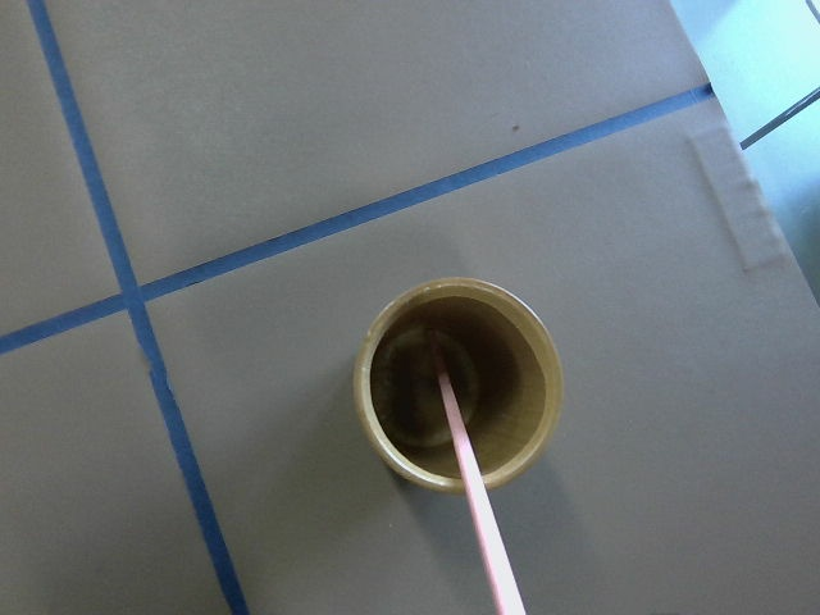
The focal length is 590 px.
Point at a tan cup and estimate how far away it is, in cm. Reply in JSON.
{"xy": [522, 374], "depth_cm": 27.0}
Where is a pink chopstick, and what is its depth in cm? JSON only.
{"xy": [493, 554], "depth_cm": 19.3}
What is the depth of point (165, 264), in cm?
35.4
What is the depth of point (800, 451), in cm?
36.8
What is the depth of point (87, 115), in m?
0.363
